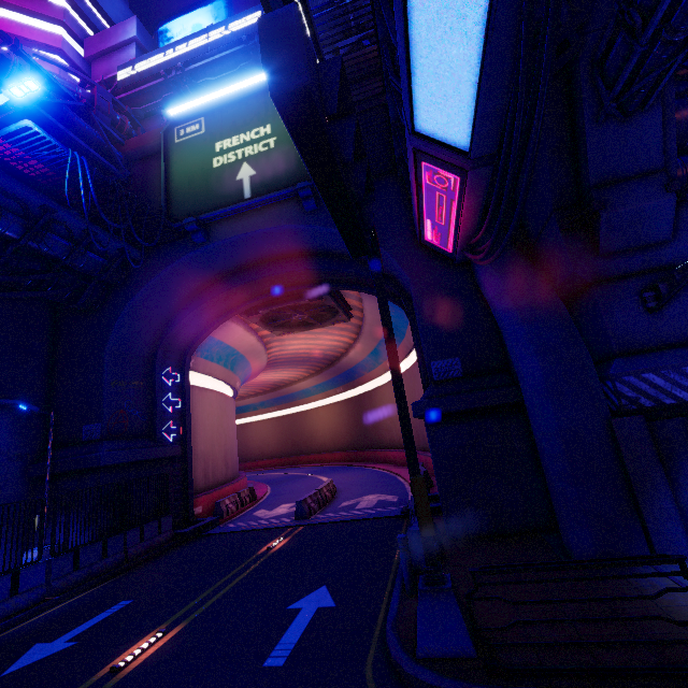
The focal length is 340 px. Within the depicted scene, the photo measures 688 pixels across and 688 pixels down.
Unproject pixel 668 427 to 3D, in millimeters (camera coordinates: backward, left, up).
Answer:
(-7324, -6901, -1774)

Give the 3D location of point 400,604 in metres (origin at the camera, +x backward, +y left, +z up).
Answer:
(-6.66, -1.09, -5.04)

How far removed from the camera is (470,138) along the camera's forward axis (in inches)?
264

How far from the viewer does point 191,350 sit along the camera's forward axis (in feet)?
64.1

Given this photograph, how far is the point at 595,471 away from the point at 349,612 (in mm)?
5921

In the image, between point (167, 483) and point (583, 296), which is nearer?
point (583, 296)

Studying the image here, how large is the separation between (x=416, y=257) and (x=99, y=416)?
14253 millimetres

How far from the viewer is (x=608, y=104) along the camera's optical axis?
768cm

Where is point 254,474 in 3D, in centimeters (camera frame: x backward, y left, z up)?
(-4641, 1211, -1762)

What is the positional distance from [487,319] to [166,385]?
1576cm

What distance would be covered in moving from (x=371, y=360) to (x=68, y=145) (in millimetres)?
26062

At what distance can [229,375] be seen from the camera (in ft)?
85.6

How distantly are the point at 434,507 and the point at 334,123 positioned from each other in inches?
514

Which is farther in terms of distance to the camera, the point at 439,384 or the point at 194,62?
the point at 194,62

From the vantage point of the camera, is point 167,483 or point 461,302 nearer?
point 461,302

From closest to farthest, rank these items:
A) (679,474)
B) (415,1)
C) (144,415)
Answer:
(415,1), (679,474), (144,415)

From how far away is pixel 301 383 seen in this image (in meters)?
47.0

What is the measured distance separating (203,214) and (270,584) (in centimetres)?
1327

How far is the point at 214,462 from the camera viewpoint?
22.2m

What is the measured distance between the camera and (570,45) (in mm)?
8203

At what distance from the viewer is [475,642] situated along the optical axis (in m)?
5.21

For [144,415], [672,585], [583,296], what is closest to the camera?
[672,585]

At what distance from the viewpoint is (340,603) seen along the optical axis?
7461 mm
